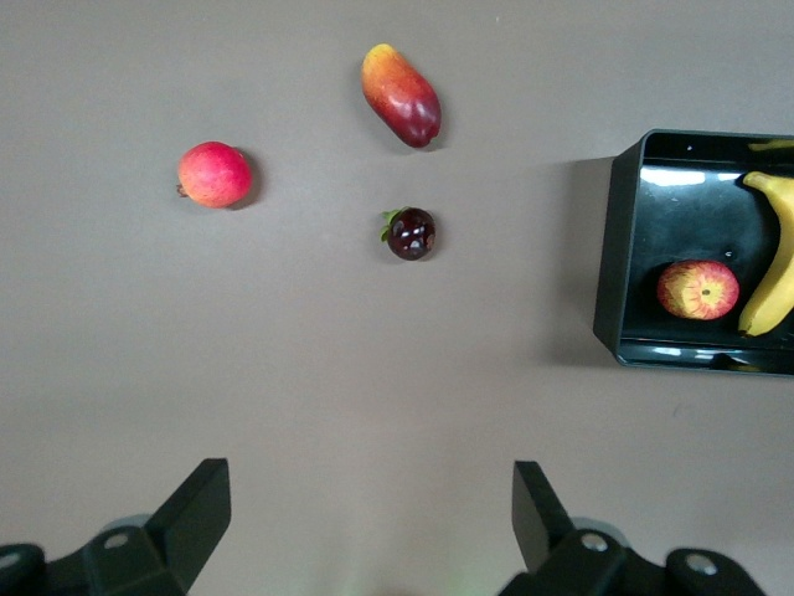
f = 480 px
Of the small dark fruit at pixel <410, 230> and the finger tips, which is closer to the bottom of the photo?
the finger tips

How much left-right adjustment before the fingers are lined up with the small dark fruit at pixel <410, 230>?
2.0 centimetres right

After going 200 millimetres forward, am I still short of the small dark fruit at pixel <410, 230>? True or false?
true

